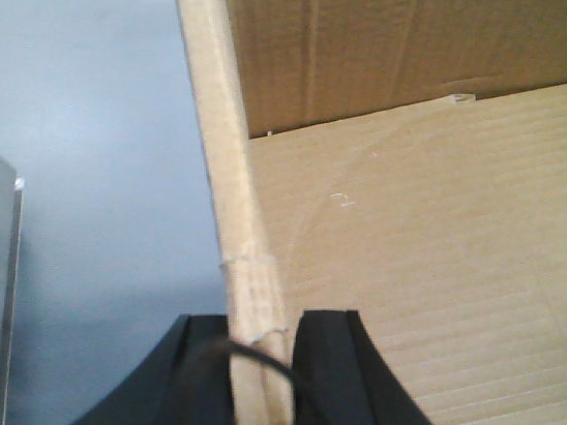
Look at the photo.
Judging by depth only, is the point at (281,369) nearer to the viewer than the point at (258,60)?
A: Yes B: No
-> A: Yes
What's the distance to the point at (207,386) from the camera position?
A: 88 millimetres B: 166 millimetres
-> A: 88 millimetres
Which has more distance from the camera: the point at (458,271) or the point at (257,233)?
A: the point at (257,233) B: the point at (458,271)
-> B: the point at (458,271)
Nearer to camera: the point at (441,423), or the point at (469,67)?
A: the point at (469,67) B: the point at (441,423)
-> B: the point at (441,423)
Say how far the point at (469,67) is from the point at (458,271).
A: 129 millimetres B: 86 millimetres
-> A: 129 millimetres
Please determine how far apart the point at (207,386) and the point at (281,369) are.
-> 14 millimetres
